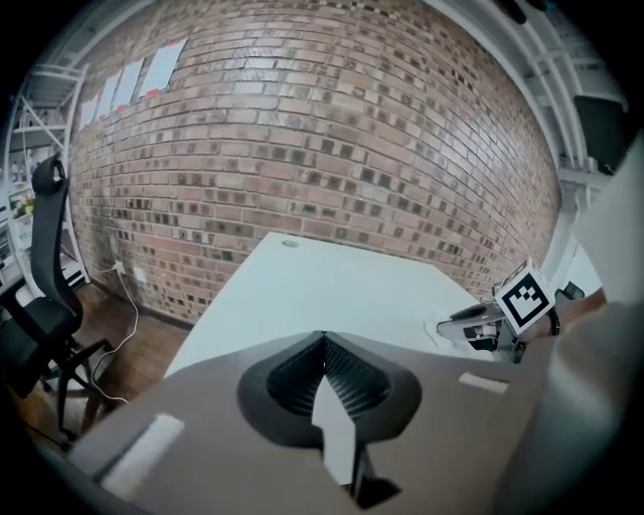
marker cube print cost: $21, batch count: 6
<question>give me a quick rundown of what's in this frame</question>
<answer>A fisheye view from a gripper camera shows a bare white table against a brick wall, with the gripper's dark fingers at the bottom. A black office chair and white shelving are on the left, and some sheets are stuck up on the wall. On the right there's another device carrying a black and white square marker, with part of an arm or hand next to it.</answer>
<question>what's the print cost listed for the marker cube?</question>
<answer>The listed print cost is $21.</answer>
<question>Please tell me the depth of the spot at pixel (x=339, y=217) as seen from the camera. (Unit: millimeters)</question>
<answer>572 millimeters</answer>
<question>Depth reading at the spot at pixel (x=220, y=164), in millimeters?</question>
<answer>449 millimeters</answer>
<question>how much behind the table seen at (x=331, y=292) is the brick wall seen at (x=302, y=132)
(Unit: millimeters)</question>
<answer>133 millimeters</answer>
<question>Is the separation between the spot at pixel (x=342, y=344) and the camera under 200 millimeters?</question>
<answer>yep</answer>
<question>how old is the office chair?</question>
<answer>Can't tell the chair's age from a photo.</answer>
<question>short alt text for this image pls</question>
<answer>Fisheye gripper view of an empty white table in front of a brick wall, with a black office chair to the left.</answer>
